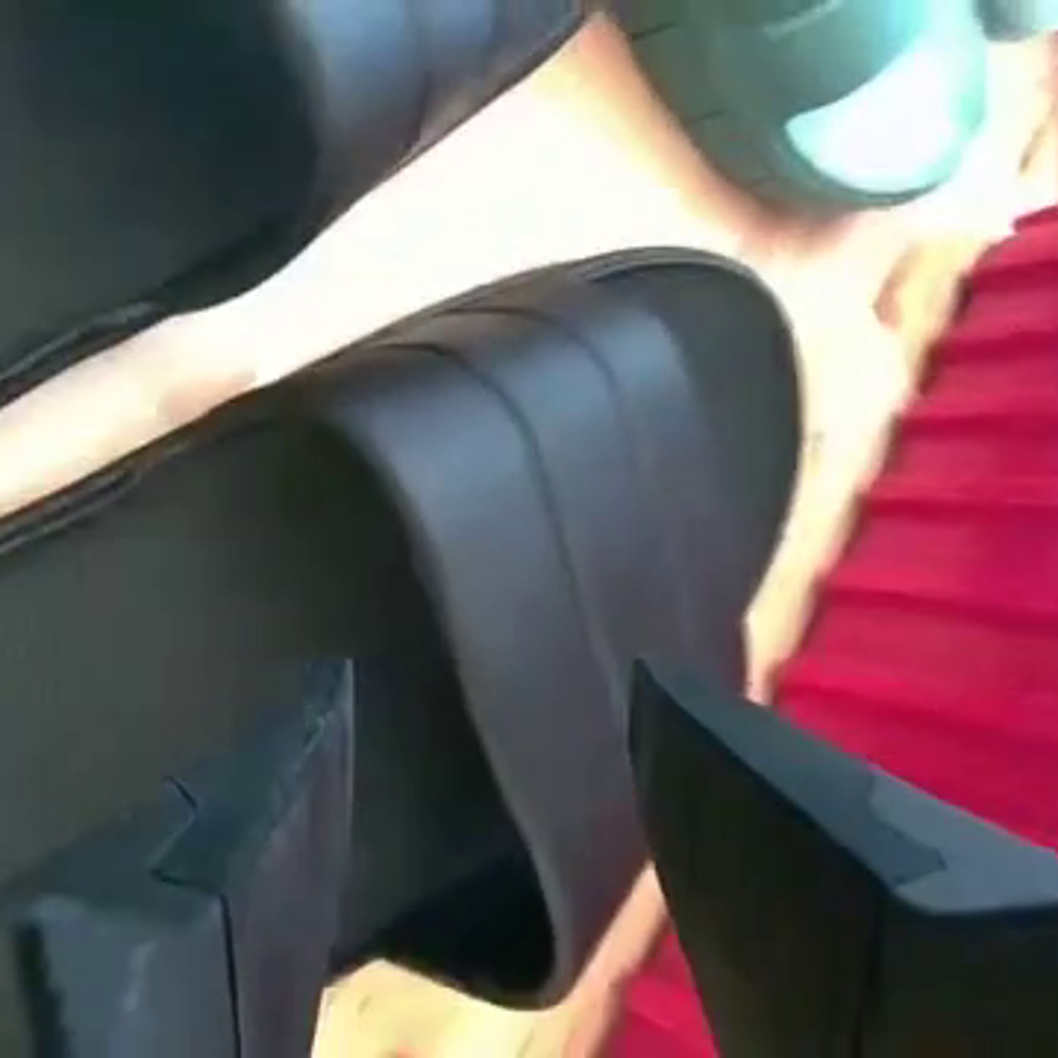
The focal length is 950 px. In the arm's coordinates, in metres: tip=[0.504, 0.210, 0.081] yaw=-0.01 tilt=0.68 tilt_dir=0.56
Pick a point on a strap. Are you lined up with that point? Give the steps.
Strap: pixel (574, 559)
Going straight down, the gripper lands at: (277, 638)
Error right in the picture ≈ 0.025 m
Error up in the picture ≈ 0.014 m
Picture right, in the arm's axes = (cos(yaw), sin(yaw)) = (cos(-0.01), sin(-0.01)) = (1.000, -0.010)
Picture up, in the arm's axes = (-sin(yaw), cos(yaw)) = (0.010, 1.000)
Move = error right · picture right + error up · picture up = 0.025 · (1.000, -0.010) + 0.014 · (0.010, 1.000) = (0.025, 0.014) m
Goal = tip + move = (0.504, 0.210) + (0.025, 0.014) = (0.529, 0.224) m
Distance to move = √(0.025² + 0.014²) = 0.029 m
Lined up (within 0.02 m)? 0.029 ≥ 0.02, so no
